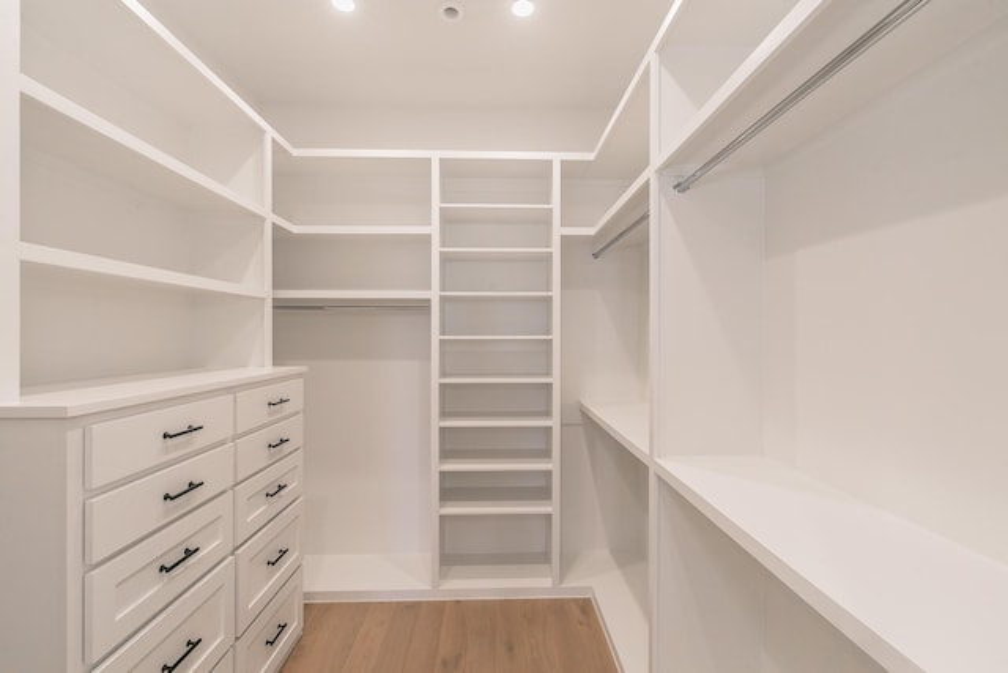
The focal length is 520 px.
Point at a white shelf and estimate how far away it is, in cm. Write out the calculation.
Pixel: (118, 155)
Endpoints: (27, 107), (263, 215)
Apparent span = sqrt((263 - 27)^2 + (215 - 107)^2) = 260 px
Physical span ≈ 83.1 cm
Depth = focal length * physical span / apparent span = 520 * 83.1 / 260 = 166.2 cm
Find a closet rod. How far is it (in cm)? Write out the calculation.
Pixel: (621, 235)
Endpoints: (592, 256), (648, 213)
Apparent span = sqrt((648 - 592)^2 + (256 - 213)^2) = 71 px
Physical span ≈ 33.9 cm
Depth = focal length * physical span / apparent span = 520 * 33.9 / 71 = 248.3 cm
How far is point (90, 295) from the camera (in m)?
1.832
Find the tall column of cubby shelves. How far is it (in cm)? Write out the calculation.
Pixel: (495, 372)
Endpoints: (495, 161), (495, 587)
Apparent span = 587 - 161 = 426 px
Physical span ≈ 233.9 cm
Depth = focal length * physical span / apparent span = 520 * 233.9 / 426 = 285.5 cm
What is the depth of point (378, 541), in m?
2.870
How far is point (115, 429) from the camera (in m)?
1.363
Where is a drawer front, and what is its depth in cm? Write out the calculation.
Pixel: (153, 574)
Endpoints: (84, 634), (232, 508)
Apparent span = sqrt((232 - 84)^2 + (634 - 508)^2) = 194 px
Physical span ≈ 55.0 cm
Depth = focal length * physical span / apparent span = 520 * 55.0 / 194 = 147.4 cm
